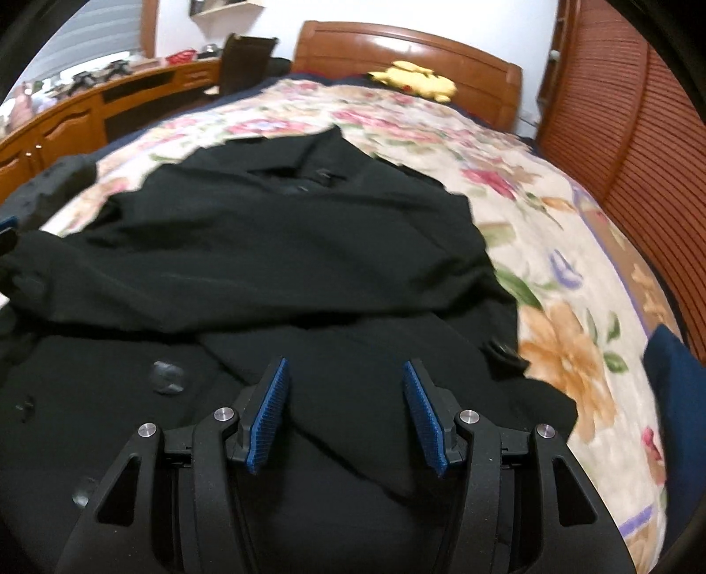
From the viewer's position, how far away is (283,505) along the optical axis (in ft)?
0.31

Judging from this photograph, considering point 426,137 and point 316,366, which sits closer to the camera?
point 316,366

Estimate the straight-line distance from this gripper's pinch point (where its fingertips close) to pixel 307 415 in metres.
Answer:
0.03

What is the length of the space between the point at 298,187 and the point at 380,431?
290 mm

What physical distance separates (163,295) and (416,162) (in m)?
0.47

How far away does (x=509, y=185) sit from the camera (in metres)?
0.48

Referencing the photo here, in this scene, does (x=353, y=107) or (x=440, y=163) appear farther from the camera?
(x=353, y=107)

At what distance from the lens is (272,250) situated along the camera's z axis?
19.5 centimetres

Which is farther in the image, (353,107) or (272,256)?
(353,107)

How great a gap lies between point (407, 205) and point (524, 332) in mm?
160

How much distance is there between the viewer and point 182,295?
15.7 centimetres

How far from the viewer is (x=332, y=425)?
0.12 m

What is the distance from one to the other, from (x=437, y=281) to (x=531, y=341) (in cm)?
10.9

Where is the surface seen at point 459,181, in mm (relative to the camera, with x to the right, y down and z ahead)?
(205, -200, 431)

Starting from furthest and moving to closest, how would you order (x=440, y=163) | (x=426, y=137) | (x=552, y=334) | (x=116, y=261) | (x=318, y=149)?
(x=426, y=137) → (x=440, y=163) → (x=318, y=149) → (x=552, y=334) → (x=116, y=261)

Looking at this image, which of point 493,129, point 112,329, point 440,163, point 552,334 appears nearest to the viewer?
point 112,329

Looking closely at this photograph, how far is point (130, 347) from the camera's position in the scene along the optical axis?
134mm

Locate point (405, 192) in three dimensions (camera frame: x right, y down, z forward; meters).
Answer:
(0.074, -0.123, 0.313)

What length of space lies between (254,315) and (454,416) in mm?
125

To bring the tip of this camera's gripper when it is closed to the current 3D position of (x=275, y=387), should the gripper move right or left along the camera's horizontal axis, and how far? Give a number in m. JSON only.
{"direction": "left", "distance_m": 0.028}

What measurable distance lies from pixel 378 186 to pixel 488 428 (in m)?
0.31

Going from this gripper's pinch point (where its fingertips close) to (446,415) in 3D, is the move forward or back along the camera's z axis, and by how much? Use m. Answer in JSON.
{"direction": "back", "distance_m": 0.054}

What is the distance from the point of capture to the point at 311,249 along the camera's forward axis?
0.646ft

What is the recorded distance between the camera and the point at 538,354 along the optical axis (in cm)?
18.8

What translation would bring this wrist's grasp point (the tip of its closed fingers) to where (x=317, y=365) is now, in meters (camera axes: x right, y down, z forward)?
(-0.016, 0.003, 0.015)

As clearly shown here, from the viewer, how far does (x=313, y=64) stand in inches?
51.03

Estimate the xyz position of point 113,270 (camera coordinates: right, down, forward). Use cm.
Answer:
(-19.0, -1.8, 16.2)
